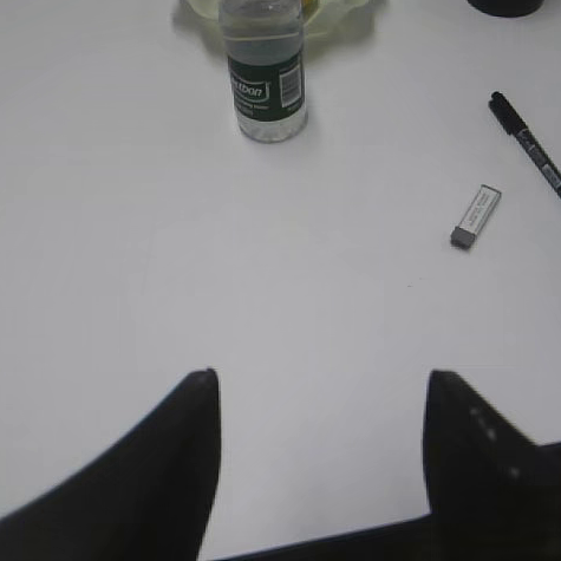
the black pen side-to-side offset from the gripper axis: 162 mm right
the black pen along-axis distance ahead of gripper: 381 mm
